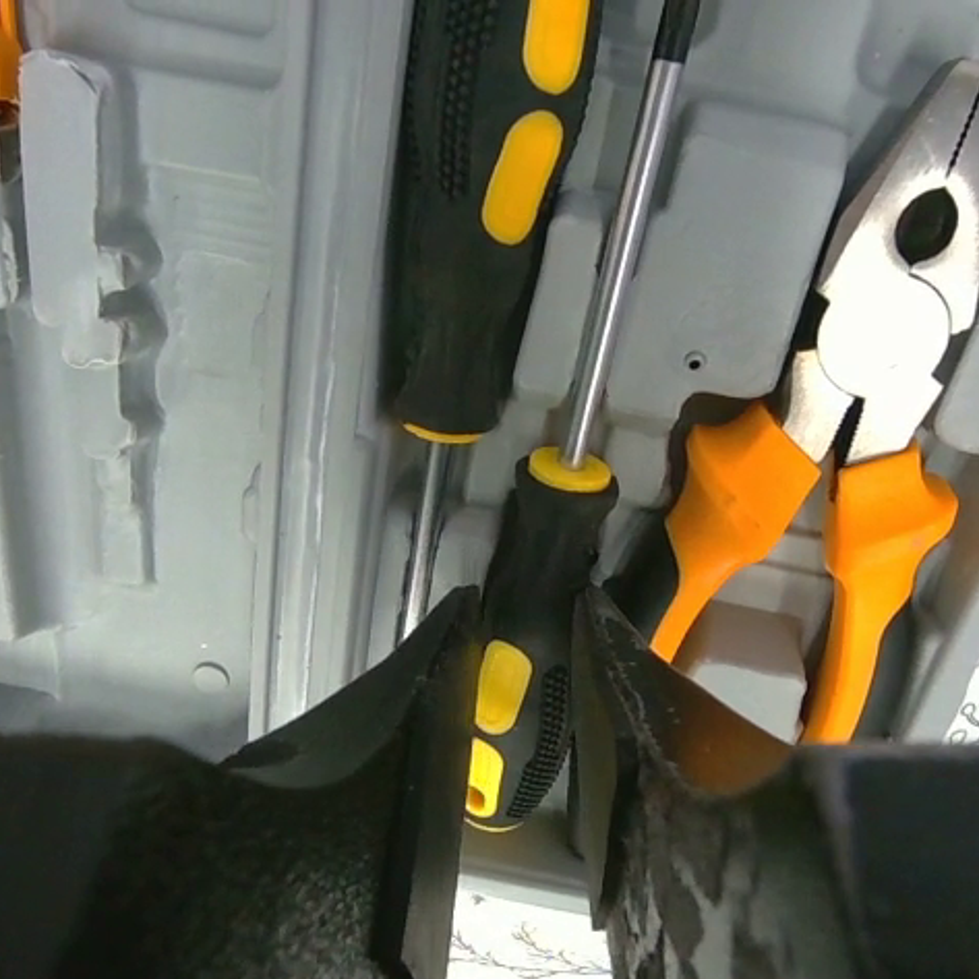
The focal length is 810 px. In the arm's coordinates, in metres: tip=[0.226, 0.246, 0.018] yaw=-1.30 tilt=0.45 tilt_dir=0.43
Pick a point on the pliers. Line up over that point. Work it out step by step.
Pliers: pixel (899, 280)
Spot straight below the gripper: (523, 607)
Gap right in the picture ~ 0.059 m
Gap up in the picture ~ 0.057 m
Picture right, in the arm's axes = (cos(yaw), sin(yaw)) = (cos(-1.30), sin(-1.30)) = (0.267, -0.964)
Picture up, in the arm's axes = (-sin(yaw), cos(yaw)) = (0.964, 0.267)
Move = gap right * picture right + gap up * picture up = 0.059 * (0.267, -0.964) + 0.057 * (0.964, 0.267) = (0.071, -0.042) m
Target = tip + move = (0.226, 0.246) + (0.071, -0.042) = (0.297, 0.204) m
Distance to move = sqrt(0.071**2 + (-0.042)**2) = 0.082 m
Already lined up (within 0.02 m)? 0.082 >= 0.02, so no
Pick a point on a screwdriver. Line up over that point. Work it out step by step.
Screwdriver: pixel (564, 497)
Spot straight below the gripper: (523, 607)
Gap right in the picture ~ 0.007 m
Gap up in the picture ~ 0.022 m
Picture right, in the arm's axes = (cos(yaw), sin(yaw)) = (cos(-1.30), sin(-1.30)) = (0.267, -0.964)
Picture up, in the arm's axes = (-sin(yaw), cos(yaw)) = (0.964, 0.267)
Move = gap right * picture right + gap up * picture up = 0.007 * (0.267, -0.964) + 0.022 * (0.964, 0.267) = (0.023, -0.001) m
Target = tip + move = (0.226, 0.246) + (0.023, -0.001) = (0.249, 0.245) m
Distance to move = sqrt(0.023**2 + (-0.001)**2) = 0.023 m
Already lined up (within 0.02 m)? 0.023 >= 0.02, so no
